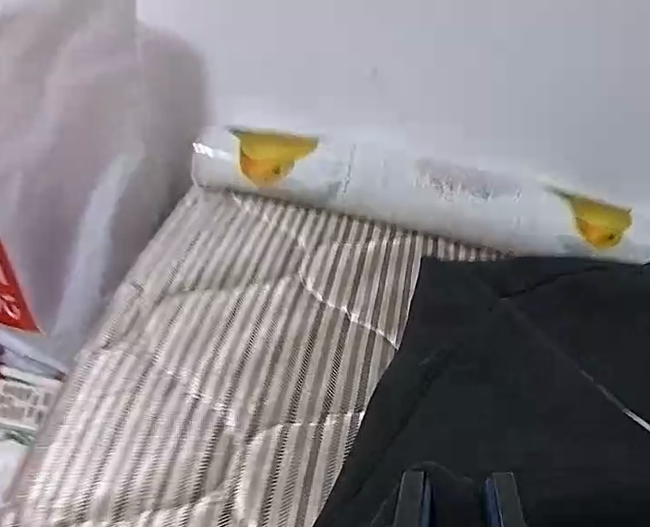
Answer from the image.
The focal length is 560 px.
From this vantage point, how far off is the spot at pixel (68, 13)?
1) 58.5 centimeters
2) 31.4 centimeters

2

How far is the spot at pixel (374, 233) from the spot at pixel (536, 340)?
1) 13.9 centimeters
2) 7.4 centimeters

1

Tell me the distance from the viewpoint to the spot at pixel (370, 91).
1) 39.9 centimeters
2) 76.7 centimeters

1

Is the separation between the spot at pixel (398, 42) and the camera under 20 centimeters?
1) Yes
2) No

2

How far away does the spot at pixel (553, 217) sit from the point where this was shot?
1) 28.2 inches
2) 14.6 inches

2

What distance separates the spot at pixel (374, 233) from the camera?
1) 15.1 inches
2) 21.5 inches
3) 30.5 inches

1

